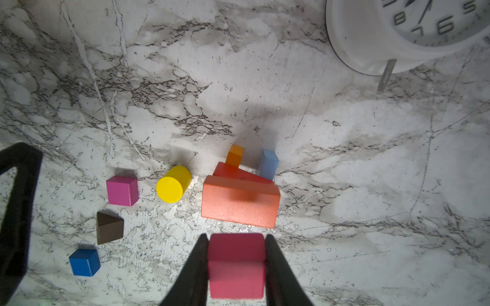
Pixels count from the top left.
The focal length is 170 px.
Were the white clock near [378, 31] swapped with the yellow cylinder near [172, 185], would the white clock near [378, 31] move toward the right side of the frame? No
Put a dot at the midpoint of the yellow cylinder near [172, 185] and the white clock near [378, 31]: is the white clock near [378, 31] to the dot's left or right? Right
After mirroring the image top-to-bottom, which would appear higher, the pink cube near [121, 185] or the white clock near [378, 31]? The pink cube
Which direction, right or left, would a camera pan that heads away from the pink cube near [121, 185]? Right
